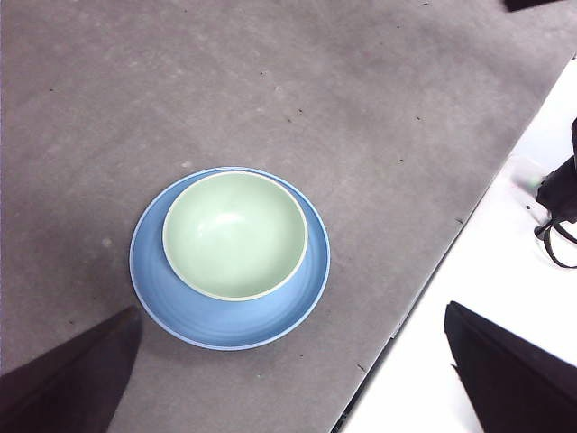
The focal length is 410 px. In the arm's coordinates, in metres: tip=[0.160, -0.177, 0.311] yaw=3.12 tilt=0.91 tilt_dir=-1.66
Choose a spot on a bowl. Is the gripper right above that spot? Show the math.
Bowl: at (235, 234)
Where the gripper would land: (269, 420)
Offset right in the image ≈ -0.042 m
Offset up in the image ≈ 0.178 m
Image right, in the arm's axes = (cos(yaw), sin(yaw)) = (cos(3.12), sin(3.12)) = (-1.000, 0.022)
Image up, in the arm's axes = (-sin(yaw), cos(yaw)) = (-0.022, -1.000)
Move = offset right × image right + offset up × image up = -0.042 × (-1.000, 0.022) + 0.178 × (-0.022, -1.000) = (0.038, -0.179) m
Goal = tip + move = (0.160, -0.177) + (0.038, -0.179) = (0.198, -0.356) m
Distance to move = √(0.038² + (-0.179)²) = 0.183 m
Lined up (within 0.02 m)? 0.183 ≥ 0.02, so no
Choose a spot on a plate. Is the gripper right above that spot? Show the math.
Plate: at (226, 317)
Where the gripper would land: (269, 420)
Offset right in the image ≈ -0.044 m
Offset up in the image ≈ 0.086 m
Image right, in the arm's axes = (cos(yaw), sin(yaw)) = (cos(3.12), sin(3.12)) = (-1.000, 0.022)
Image up, in the arm's axes = (-sin(yaw), cos(yaw)) = (-0.022, -1.000)
Move = offset right × image right + offset up × image up = -0.044 × (-1.000, 0.022) + 0.086 × (-0.022, -1.000) = (0.042, -0.087) m
Goal = tip + move = (0.160, -0.177) + (0.042, -0.087) = (0.202, -0.264) m
Distance to move = √(0.042² + (-0.087)²) = 0.097 m
Lined up (within 0.02 m)? 0.097 ≥ 0.02, so no
